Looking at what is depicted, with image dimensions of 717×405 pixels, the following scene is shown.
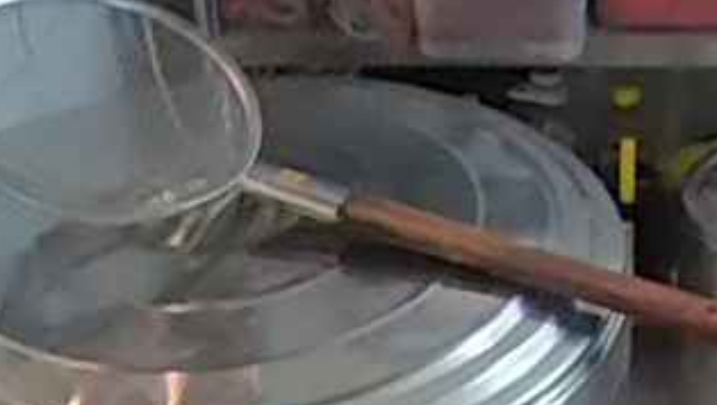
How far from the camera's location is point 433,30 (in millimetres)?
1927

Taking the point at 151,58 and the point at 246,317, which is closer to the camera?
the point at 246,317

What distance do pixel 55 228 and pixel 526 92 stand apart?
3.568 ft

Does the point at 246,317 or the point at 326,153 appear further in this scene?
the point at 326,153

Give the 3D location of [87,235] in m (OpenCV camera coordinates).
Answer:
(-0.198, 0.024, 1.062)

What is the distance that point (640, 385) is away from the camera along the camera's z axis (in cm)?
172.1

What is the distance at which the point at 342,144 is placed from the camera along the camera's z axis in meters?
1.250

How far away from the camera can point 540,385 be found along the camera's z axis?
92.3cm

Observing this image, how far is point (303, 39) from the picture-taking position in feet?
6.561

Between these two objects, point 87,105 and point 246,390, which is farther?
point 87,105

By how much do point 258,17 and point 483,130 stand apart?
0.883 metres

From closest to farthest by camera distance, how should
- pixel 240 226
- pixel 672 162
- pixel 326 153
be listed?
pixel 240 226 → pixel 326 153 → pixel 672 162

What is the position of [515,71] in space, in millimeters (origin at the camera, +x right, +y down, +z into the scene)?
(213, -177, 1978)

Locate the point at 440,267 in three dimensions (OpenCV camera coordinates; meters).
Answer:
(0.055, 0.044, 0.977)

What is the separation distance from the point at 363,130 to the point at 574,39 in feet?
2.373

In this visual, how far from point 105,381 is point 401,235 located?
0.731 ft

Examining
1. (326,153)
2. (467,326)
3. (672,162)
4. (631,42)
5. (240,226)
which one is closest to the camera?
(467,326)

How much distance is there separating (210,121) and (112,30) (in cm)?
10.6

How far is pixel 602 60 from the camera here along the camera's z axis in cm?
192.4

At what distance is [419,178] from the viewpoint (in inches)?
49.54

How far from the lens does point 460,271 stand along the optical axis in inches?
38.52

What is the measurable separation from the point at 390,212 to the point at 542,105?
3.523ft

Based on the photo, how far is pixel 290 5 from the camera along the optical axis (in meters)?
1.960
